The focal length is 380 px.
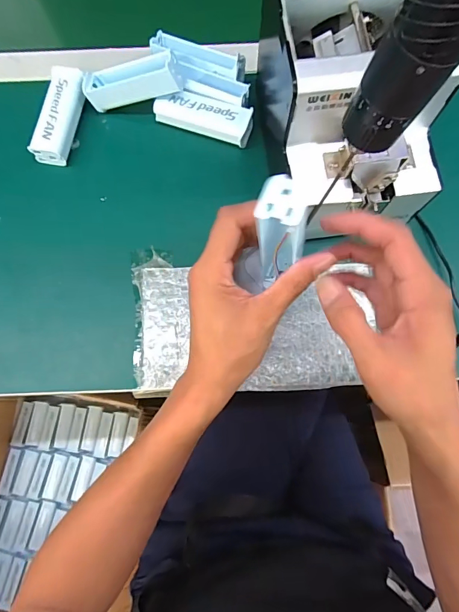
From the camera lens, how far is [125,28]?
2341 mm

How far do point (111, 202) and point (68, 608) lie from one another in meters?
0.37

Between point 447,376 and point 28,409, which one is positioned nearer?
point 447,376

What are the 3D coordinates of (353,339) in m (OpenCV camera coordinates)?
(0.076, 0.020, 0.233)

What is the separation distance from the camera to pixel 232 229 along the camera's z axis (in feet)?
0.88

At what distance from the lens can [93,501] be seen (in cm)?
31.3

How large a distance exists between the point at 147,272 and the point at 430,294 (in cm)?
25.3

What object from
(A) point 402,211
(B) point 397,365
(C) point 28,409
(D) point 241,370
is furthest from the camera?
(C) point 28,409

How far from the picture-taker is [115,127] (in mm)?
423

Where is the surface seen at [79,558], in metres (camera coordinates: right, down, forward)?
(-0.117, 0.197, 0.300)

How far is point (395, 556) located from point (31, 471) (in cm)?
80.1

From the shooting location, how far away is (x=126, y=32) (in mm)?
2353

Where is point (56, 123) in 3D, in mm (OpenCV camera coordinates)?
(-178, -188, 397)

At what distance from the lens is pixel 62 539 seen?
12.15 inches

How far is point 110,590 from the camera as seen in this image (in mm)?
316

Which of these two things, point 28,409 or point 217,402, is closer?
point 217,402

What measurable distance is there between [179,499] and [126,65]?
1.580 ft

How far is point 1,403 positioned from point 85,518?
0.68m

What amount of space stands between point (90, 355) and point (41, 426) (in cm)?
66.9

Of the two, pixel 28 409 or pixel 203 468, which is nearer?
pixel 203 468

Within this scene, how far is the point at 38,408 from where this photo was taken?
0.92 m

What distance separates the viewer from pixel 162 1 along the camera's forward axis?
7.446 feet

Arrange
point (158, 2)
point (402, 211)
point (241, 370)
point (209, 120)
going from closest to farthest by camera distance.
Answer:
1. point (241, 370)
2. point (402, 211)
3. point (209, 120)
4. point (158, 2)
